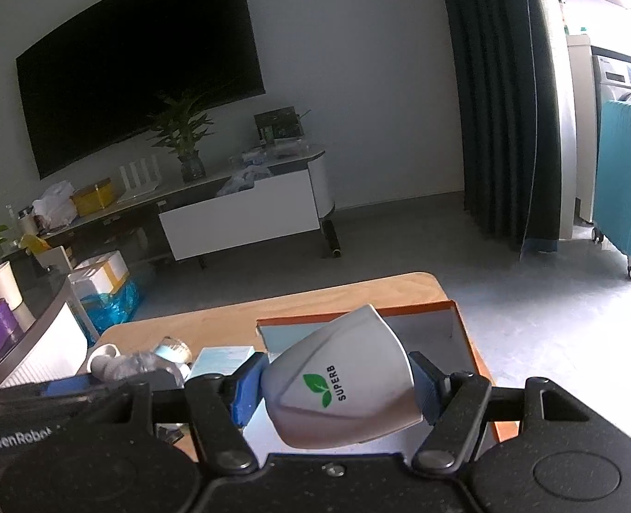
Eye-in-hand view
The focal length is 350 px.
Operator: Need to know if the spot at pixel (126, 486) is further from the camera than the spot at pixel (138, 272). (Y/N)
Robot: N
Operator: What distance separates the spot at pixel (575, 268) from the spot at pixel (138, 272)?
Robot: Roughly 1857 mm
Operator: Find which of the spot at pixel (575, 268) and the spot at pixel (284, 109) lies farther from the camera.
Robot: The spot at pixel (284, 109)
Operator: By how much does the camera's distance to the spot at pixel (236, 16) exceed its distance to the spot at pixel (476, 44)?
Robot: Roughly 209 mm
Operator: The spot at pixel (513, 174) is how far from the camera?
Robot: Roughly 1059 mm
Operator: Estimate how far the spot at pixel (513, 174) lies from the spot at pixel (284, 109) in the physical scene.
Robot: Roughly 965 mm
